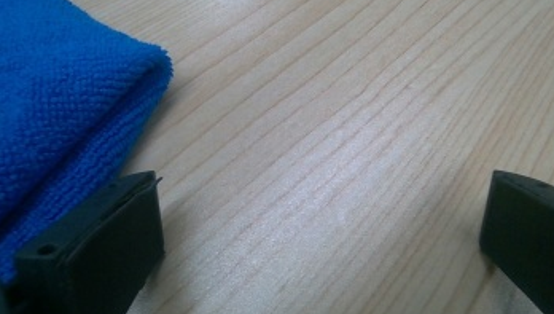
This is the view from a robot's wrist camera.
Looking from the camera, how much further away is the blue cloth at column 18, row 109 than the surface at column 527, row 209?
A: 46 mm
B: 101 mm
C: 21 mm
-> C
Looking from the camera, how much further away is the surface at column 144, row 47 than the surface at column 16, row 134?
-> 22 mm
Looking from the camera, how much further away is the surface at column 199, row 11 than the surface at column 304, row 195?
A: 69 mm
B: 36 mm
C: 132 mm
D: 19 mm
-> B
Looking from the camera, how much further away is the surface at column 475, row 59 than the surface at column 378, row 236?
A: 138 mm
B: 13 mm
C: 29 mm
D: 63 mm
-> C
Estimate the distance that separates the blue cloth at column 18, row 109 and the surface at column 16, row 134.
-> 8 mm
